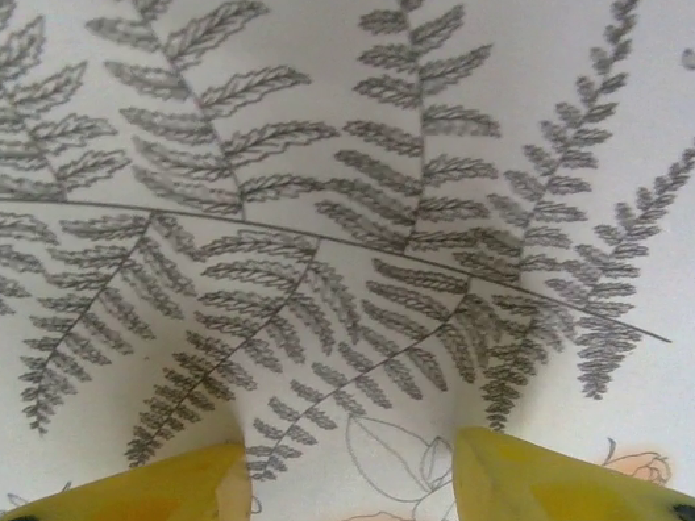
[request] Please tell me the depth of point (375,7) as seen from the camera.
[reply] The scene depth at point (375,7) is 7 centimetres.
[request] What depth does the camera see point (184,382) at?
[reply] The distance from the camera to point (184,382) comes out to 9 centimetres.
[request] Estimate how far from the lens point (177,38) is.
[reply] The scene depth at point (177,38) is 7 centimetres.
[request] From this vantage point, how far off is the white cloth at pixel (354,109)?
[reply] Relative to the camera, the white cloth at pixel (354,109) sits at a depth of 7 centimetres.
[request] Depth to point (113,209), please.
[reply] Measured from the camera, point (113,209) is 7 centimetres away.
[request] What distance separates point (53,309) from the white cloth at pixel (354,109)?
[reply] The distance separating point (53,309) and the white cloth at pixel (354,109) is roughly 5 centimetres.
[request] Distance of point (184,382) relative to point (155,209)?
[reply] The straight-line distance between point (155,209) and point (184,382) is 3 centimetres.
